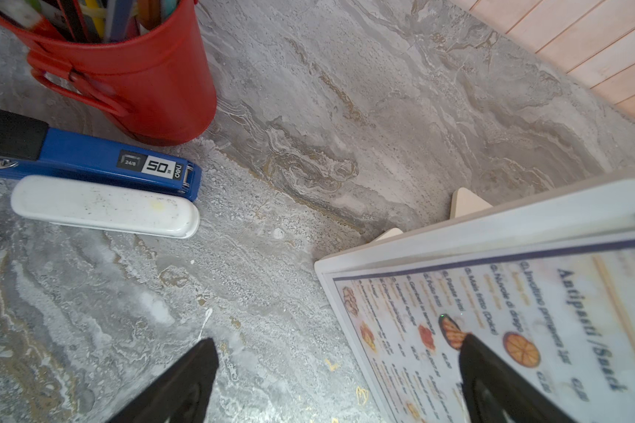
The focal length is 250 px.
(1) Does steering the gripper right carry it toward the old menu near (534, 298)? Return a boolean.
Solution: True
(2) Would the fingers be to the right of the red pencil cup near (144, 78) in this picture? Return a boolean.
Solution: True
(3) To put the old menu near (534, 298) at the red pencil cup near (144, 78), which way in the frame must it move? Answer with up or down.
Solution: Up
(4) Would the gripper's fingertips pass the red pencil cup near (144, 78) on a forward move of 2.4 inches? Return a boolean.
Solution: False
